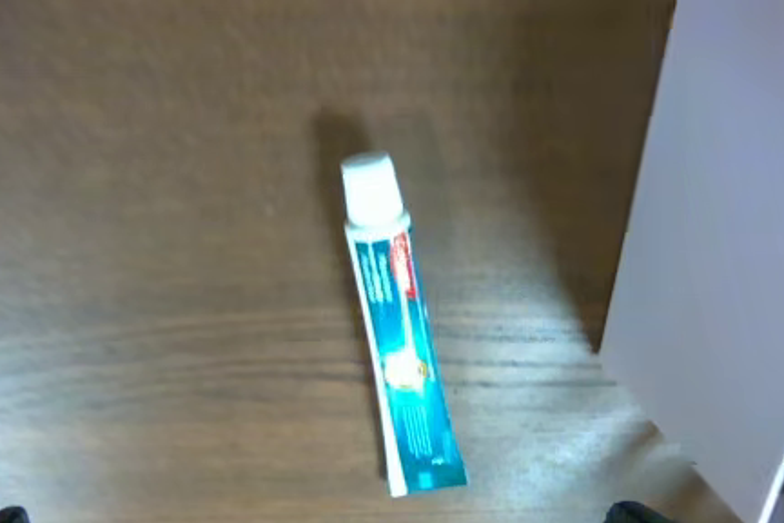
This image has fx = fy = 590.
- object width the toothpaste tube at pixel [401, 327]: 2.2 centimeters
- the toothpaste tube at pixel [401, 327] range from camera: 20.5 centimeters
